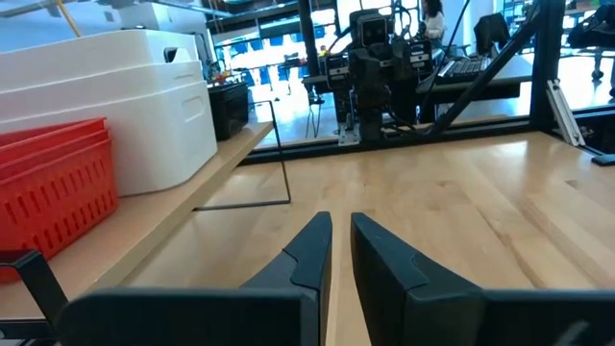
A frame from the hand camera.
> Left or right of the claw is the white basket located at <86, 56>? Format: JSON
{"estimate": "left"}
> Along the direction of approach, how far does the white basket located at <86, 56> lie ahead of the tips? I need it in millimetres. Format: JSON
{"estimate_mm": 163}
